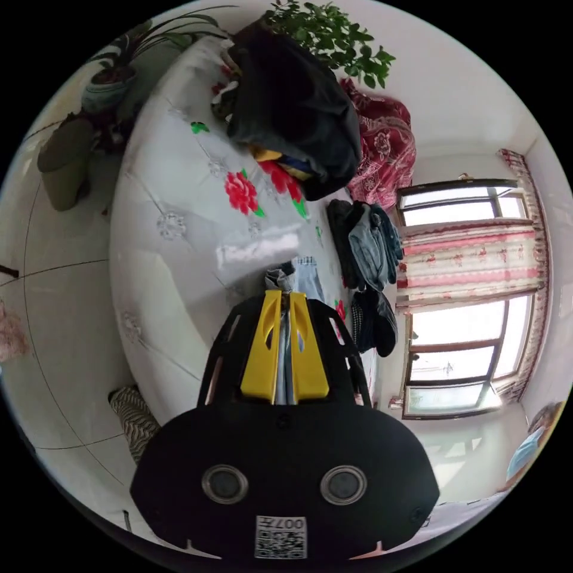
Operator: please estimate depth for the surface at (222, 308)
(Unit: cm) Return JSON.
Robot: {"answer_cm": 35.6}
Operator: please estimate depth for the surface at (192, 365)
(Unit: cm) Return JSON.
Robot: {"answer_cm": 27.7}
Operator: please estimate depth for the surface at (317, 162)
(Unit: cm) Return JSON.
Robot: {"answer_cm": 50.6}
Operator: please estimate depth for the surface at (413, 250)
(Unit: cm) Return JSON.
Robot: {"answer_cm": 257.3}
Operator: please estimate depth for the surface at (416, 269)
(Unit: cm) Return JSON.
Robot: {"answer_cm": 261.0}
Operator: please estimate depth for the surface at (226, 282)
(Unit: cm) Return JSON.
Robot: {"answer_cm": 37.0}
